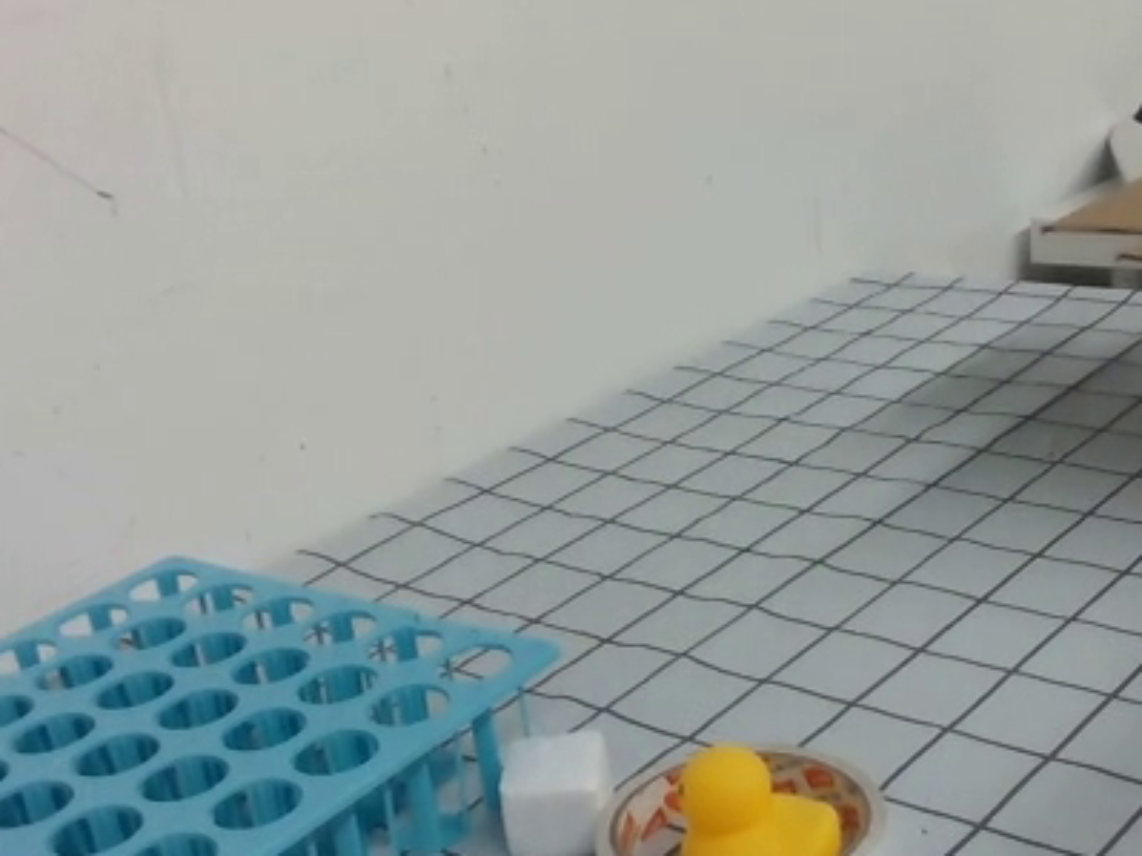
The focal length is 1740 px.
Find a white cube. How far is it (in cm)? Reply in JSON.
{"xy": [556, 774], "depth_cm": 56.3}
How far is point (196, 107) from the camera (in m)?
0.729
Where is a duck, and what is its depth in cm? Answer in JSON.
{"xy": [759, 837], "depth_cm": 52.5}
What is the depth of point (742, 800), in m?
0.525
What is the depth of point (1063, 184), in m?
1.390
